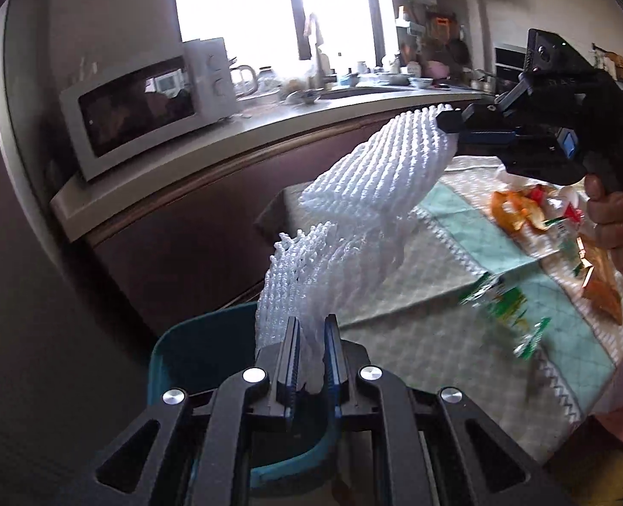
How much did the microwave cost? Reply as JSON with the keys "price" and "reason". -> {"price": null, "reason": "The photo doesn't show what the microwave cost, so I can't tell."}
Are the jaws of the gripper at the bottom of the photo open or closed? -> The jaws are partly closed, with the white netted foam between their tips.
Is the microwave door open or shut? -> The microwave door is shut.
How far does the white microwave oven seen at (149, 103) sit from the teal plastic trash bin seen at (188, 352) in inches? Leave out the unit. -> 22
